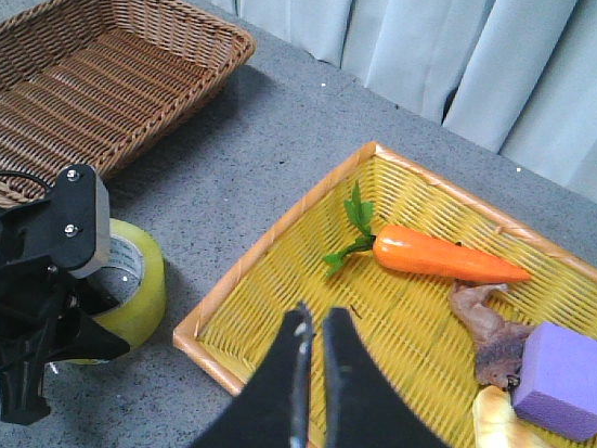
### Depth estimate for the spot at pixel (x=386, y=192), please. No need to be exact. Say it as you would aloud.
Fifty-four centimetres.

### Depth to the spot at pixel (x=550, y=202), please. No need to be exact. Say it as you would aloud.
Sixty-one centimetres.

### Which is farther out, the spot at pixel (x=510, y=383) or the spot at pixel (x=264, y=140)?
The spot at pixel (x=264, y=140).

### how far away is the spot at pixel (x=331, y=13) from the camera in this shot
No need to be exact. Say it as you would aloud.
Sixty-seven centimetres.

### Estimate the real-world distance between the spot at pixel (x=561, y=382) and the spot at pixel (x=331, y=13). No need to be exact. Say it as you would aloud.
Fifty centimetres.

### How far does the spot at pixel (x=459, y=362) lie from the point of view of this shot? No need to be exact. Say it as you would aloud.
Forty-six centimetres.

